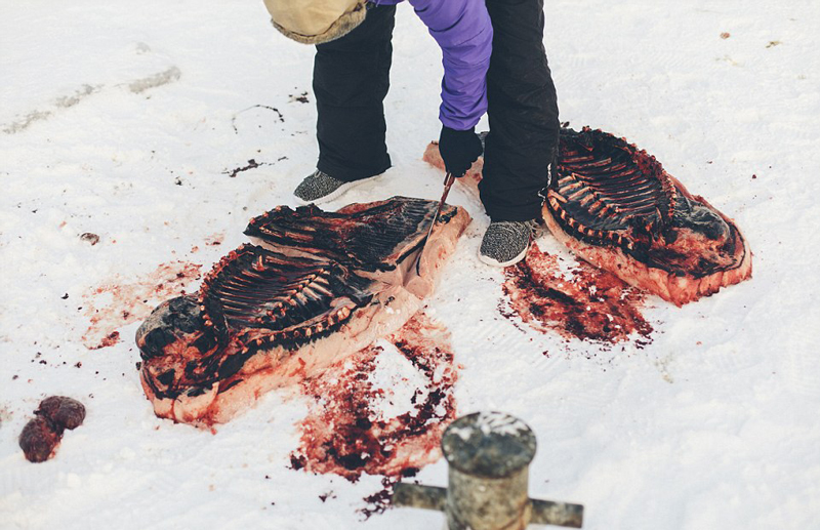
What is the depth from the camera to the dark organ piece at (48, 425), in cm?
250.0
